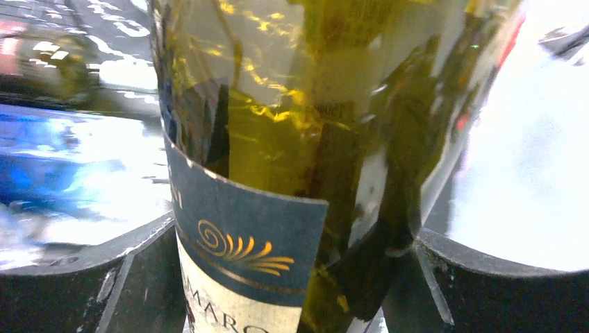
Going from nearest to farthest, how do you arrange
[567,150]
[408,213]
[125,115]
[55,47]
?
1. [408,213]
2. [55,47]
3. [125,115]
4. [567,150]

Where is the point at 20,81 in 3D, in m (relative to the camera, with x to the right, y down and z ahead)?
(-0.251, -0.082, 0.277)

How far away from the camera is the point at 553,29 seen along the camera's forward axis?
0.557 m

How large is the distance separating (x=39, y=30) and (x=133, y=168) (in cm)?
15.4

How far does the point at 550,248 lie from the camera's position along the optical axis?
380mm

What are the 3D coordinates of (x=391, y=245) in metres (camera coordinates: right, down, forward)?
(0.027, 0.020, 0.078)

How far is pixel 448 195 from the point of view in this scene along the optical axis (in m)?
0.382

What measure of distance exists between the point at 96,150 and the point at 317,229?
0.266 meters

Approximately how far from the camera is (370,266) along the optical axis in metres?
0.077

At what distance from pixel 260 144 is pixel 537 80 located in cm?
66.4

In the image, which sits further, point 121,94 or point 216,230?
point 121,94

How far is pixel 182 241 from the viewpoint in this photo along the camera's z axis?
0.077 metres

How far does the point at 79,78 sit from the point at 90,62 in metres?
0.019

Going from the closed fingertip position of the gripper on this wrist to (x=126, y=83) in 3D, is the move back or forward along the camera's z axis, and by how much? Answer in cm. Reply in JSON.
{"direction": "forward", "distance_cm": 15.4}

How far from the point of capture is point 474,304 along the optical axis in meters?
0.062

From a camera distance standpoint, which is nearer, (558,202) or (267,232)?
(267,232)

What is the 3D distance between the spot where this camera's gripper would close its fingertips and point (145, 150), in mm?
242

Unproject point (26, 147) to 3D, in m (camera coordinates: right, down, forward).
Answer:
(-0.204, -0.017, 0.230)

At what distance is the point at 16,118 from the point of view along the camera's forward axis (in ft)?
0.811

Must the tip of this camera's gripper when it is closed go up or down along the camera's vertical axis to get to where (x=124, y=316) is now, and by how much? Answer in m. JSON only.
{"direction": "down", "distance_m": 0.021}

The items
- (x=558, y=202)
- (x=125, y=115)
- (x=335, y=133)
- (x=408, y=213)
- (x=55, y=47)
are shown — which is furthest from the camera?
(x=558, y=202)

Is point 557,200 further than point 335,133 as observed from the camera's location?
Yes

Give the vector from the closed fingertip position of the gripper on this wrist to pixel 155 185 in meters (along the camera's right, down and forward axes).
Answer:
(-0.139, -0.001, 0.167)

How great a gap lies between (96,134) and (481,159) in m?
0.468

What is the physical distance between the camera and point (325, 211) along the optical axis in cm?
6.1

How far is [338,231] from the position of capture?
0.212 ft

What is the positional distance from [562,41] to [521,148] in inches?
11.23
